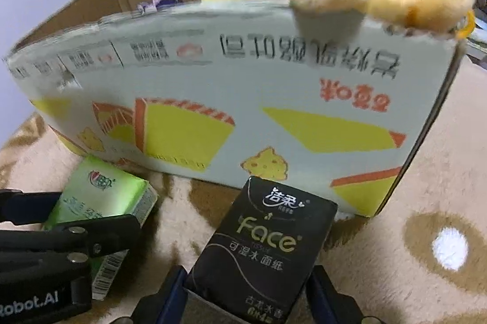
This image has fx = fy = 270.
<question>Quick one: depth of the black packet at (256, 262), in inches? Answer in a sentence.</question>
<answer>From the viewpoint of this photo, the black packet at (256, 262) is 4.1 in away.</answer>
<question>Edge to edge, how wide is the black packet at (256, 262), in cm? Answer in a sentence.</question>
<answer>The physical width of the black packet at (256, 262) comes out to 4.1 cm.</answer>
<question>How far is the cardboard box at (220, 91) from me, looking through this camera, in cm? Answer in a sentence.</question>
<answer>The estimated depth of the cardboard box at (220, 91) from the camera is 9.2 cm.</answer>
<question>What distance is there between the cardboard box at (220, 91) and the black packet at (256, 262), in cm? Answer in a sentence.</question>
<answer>The cardboard box at (220, 91) and the black packet at (256, 262) sit about 6.6 cm from each other.</answer>
